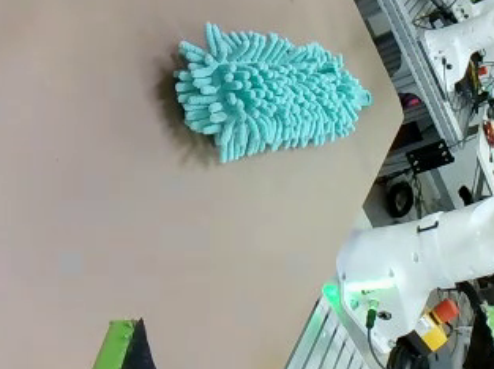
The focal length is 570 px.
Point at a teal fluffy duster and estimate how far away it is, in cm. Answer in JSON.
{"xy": [256, 92], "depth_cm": 49.6}
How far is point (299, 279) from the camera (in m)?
0.546
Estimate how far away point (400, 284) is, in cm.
85.0
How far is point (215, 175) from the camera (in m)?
0.478
